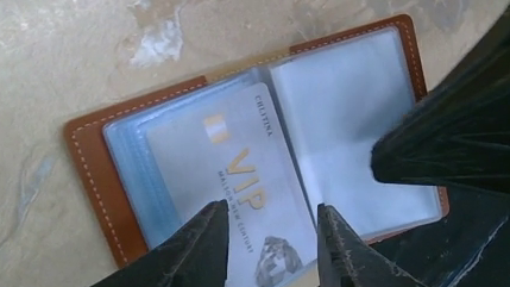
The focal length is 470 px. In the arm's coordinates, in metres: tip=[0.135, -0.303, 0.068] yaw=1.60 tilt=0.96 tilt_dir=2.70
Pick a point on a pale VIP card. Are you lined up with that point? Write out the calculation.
Pale VIP card: pixel (224, 150)
Going straight down, the gripper lands at: (214, 195)
Gap right in the picture ≈ 0.004 m
Gap up in the picture ≈ 0.018 m
Picture right, in the arm's axes = (cos(yaw), sin(yaw)) = (cos(1.60), sin(1.60)) = (-0.029, 1.000)
Picture up, in the arm's axes = (-sin(yaw), cos(yaw)) = (-1.000, -0.029)
Move = gap right × picture right + gap up × picture up = 0.004 × (-0.029, 1.000) + 0.018 × (-1.000, -0.029) = (-0.018, 0.003) m
Goal = tip + move = (0.135, -0.303) + (-0.018, 0.003) = (0.117, -0.300) m
Distance to move = √((-0.018)² + 0.003²) = 0.018 m
Lined up (within 0.02 m)? 0.018 < 0.02, so yes
